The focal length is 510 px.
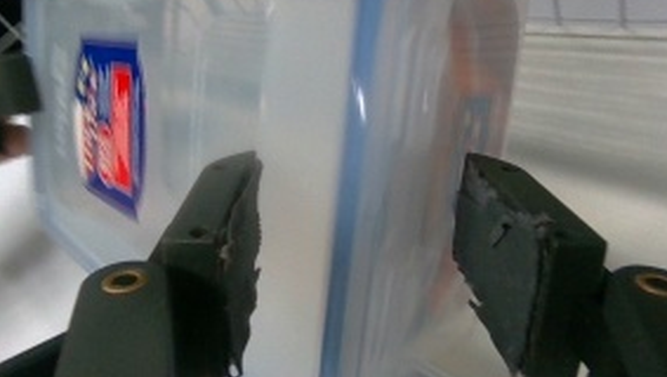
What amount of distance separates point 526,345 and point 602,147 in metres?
0.13

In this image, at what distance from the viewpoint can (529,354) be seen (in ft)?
0.26

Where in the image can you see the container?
[255,67]

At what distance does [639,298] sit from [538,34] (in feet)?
0.62

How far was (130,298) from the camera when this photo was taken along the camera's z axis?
64 mm

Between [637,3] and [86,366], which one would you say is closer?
[86,366]

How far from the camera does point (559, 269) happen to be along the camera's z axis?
0.07 meters

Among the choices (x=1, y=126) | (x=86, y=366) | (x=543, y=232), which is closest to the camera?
(x=86, y=366)

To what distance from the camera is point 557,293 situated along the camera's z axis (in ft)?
0.25

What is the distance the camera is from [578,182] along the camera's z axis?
0.18 metres

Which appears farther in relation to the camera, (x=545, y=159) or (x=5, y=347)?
(x=5, y=347)

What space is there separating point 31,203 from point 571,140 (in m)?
0.35

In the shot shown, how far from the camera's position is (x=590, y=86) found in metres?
0.20

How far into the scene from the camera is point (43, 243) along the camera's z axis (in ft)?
1.06

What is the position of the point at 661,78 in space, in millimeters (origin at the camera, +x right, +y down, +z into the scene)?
(118, -40, 188)

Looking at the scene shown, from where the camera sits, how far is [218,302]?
7.1 centimetres

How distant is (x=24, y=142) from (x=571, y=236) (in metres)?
0.27

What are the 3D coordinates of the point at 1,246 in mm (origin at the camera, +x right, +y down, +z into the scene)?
(-230, 40, 343)
